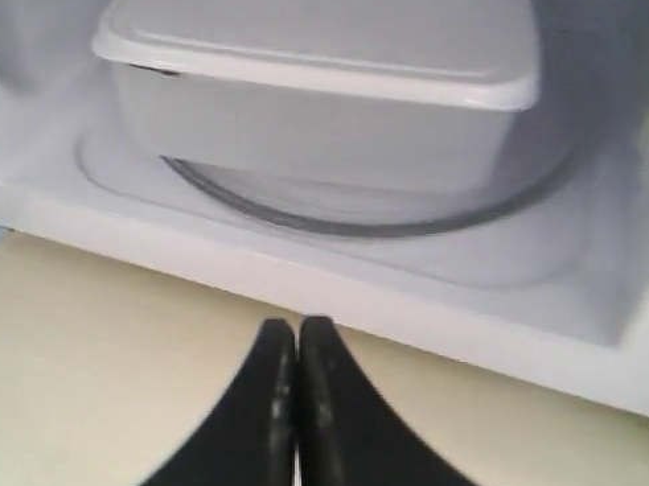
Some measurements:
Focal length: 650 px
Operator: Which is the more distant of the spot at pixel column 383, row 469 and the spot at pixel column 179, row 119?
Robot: spot at pixel column 179, row 119
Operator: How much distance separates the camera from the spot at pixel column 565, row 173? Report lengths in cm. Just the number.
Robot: 33.3
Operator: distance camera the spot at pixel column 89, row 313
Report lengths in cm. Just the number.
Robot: 32.1
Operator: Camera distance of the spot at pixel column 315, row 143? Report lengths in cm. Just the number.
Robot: 29.2
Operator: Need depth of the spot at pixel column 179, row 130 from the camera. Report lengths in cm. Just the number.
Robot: 29.8
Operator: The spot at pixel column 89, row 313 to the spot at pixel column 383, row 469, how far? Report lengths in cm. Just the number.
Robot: 27.6
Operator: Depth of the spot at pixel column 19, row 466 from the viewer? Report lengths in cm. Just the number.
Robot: 26.5
